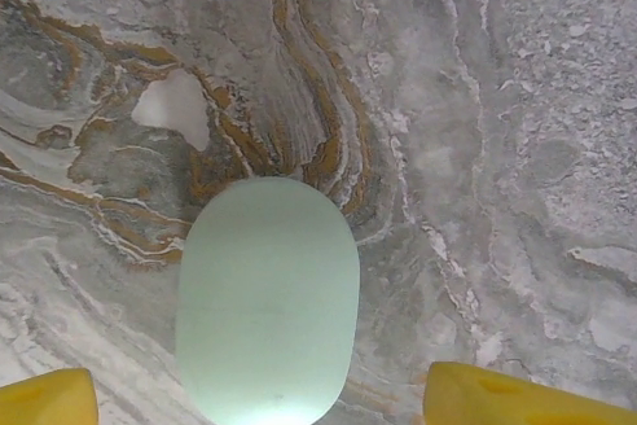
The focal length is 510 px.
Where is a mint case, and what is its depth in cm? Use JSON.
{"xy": [267, 305], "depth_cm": 10.7}
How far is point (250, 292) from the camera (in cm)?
10.7
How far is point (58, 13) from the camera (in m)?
0.131
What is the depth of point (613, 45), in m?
0.124
